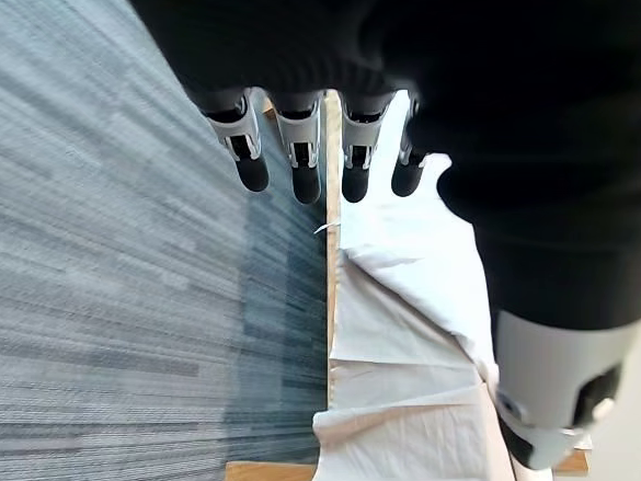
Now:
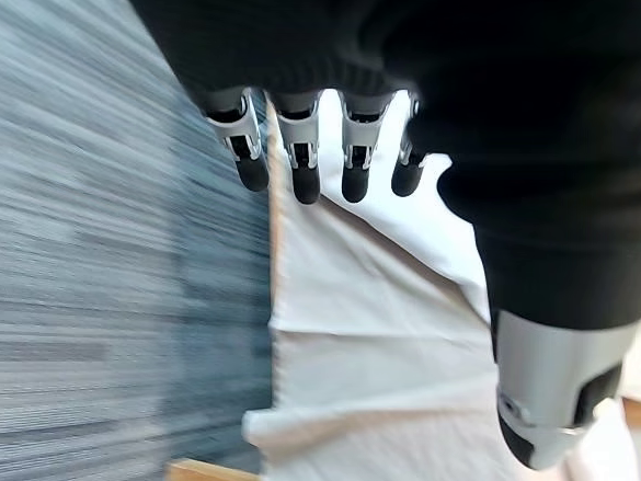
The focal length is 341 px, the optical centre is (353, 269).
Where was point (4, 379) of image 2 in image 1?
[142, 382]
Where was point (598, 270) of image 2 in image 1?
on the gripper
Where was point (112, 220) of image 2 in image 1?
[208, 275]
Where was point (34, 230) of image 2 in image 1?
[168, 279]
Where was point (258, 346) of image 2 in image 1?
[284, 377]
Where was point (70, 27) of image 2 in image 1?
[196, 143]
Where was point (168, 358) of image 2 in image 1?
[231, 380]
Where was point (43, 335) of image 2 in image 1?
[165, 353]
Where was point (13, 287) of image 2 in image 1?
[153, 317]
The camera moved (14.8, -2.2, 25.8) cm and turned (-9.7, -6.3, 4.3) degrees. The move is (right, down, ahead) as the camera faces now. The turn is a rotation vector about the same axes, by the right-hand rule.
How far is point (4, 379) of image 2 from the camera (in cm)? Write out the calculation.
Match in image 1: (142, 382)
Lens distortion: small
With the camera's turn undone = (142, 382) rotated by (9.7, 6.3, -4.3) degrees = (204, 329)
Shift in x = 204 - 4 = 200 px
Pixels from centre = 204 - 353 = -149 px
Depth = (focal length × move right - pixels from centre × move ahead) / shift = (341 × 14.8 - (-149) × 25.8) / 200 = (5046.8 - (-3844.2)) / 200 = 8891 / 200 = 44.5 cm
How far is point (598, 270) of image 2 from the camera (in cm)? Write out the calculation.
Match in image 1: it moves with the camera, so can't triangulate
Estimated depth ≈ 6.4 cm
